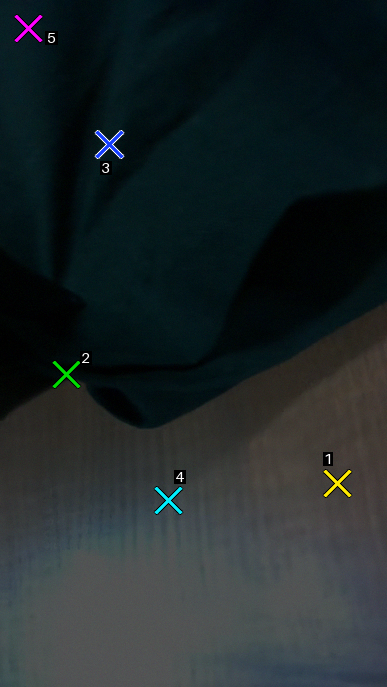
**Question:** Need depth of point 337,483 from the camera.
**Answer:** It's about 7.4cm away.

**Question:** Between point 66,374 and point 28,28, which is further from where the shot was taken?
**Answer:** My answer is point 28,28.

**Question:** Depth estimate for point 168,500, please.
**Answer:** 8.6cm or so.

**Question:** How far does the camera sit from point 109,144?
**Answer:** Close to 10.2cm.

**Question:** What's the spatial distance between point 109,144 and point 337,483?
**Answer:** Around 10.8cm.

